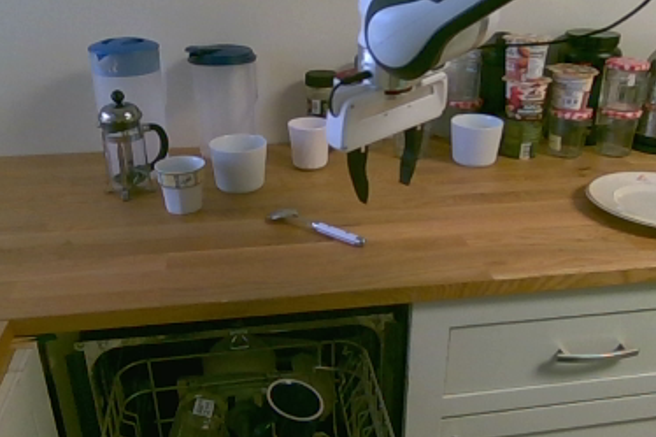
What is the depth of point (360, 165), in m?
0.96
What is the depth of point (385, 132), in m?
0.95
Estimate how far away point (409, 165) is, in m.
1.03
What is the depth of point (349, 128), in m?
0.90
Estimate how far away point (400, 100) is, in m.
0.95
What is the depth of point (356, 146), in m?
0.93
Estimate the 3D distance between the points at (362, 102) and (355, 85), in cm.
2.5
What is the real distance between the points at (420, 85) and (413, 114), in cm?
4.6
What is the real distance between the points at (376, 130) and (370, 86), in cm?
6.0
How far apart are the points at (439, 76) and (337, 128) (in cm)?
17.2
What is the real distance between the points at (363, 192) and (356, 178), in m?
0.02
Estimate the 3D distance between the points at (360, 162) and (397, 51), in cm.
23.1
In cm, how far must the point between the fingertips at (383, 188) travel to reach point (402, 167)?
4.5
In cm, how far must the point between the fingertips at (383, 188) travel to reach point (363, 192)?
5.3
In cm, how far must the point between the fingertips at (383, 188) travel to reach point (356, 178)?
6.4
